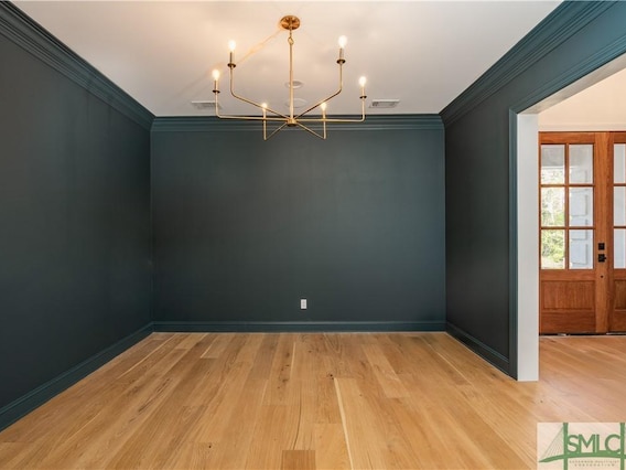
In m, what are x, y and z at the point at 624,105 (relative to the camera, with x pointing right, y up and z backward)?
(3.72, 1.55, -4.28)

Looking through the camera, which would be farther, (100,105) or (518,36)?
(100,105)

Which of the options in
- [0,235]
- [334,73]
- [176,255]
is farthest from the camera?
[176,255]

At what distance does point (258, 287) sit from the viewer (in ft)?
14.4

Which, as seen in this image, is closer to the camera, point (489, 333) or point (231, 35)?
point (231, 35)

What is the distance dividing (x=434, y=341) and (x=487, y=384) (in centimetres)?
116

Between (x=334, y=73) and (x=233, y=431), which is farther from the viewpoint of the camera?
(x=334, y=73)

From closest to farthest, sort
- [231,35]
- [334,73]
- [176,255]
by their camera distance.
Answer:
[231,35], [334,73], [176,255]

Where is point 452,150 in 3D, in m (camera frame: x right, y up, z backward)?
(1.69, 1.03, -4.25)

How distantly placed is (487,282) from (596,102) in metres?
2.78

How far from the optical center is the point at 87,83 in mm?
2987

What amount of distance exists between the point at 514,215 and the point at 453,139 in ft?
5.14

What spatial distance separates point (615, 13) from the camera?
2014mm

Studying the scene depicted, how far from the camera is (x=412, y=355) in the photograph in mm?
3533

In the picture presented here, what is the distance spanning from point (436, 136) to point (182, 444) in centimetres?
425

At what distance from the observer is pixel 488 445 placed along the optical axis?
2037 mm

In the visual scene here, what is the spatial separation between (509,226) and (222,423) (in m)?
2.78

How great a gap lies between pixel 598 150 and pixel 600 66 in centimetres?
270

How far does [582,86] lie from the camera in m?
2.43

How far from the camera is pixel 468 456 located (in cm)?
193

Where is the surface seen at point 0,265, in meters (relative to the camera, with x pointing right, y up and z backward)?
(-2.00, -0.19, -2.10)

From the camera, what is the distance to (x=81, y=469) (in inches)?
69.5

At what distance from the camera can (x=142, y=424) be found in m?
2.20
